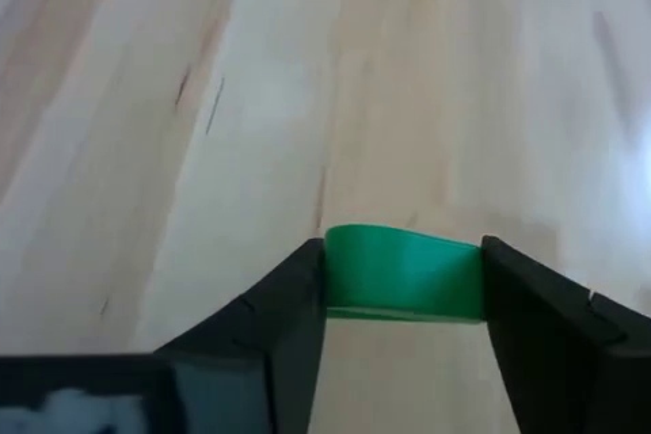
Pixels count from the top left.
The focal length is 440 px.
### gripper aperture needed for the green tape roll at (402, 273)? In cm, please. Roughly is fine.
2 centimetres

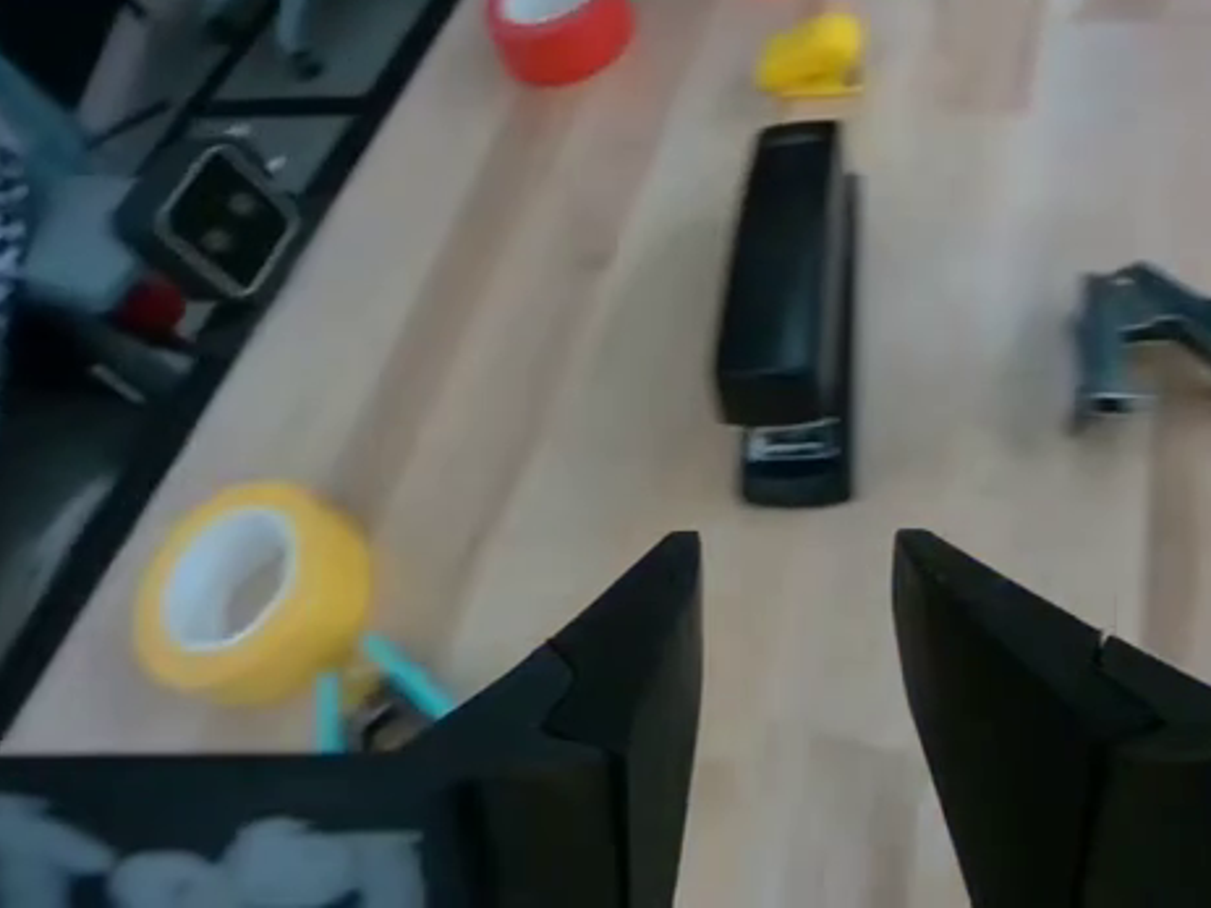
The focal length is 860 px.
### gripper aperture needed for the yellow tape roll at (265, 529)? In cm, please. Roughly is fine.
7 centimetres

